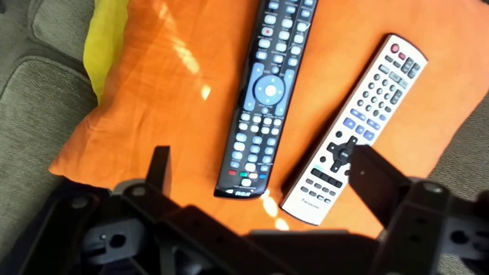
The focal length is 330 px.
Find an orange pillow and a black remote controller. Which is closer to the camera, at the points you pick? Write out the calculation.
Orange pillow: at (167, 104), depth ~ 31.4 cm
Black remote controller: at (287, 5), depth ~ 26.4 cm
Compare the depths: 26.4 < 31.4
Answer: black remote controller
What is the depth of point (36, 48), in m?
0.494
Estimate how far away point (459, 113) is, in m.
0.356
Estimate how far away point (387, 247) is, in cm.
7.8
